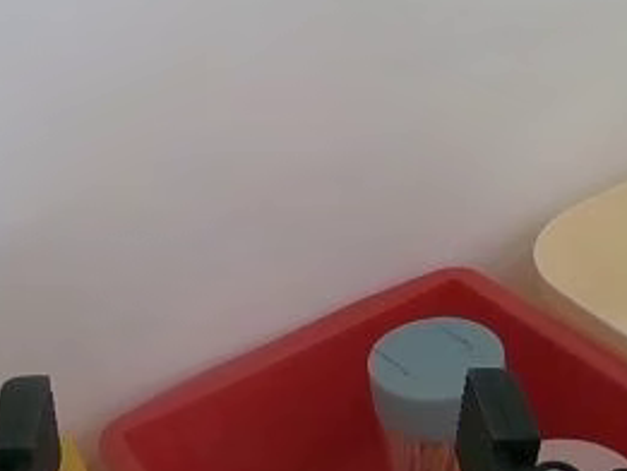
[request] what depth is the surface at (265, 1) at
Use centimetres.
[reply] 36.1 centimetres
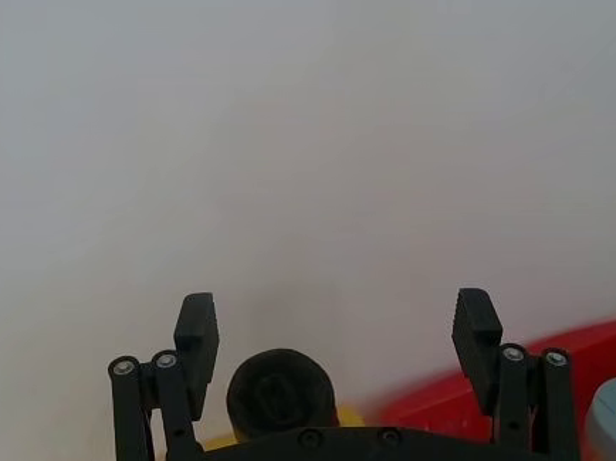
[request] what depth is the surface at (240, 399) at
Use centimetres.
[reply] 21.2 centimetres
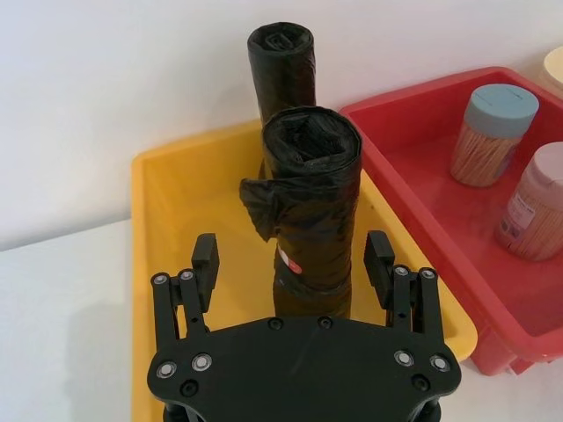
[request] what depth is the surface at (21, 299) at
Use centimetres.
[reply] 31.0 centimetres
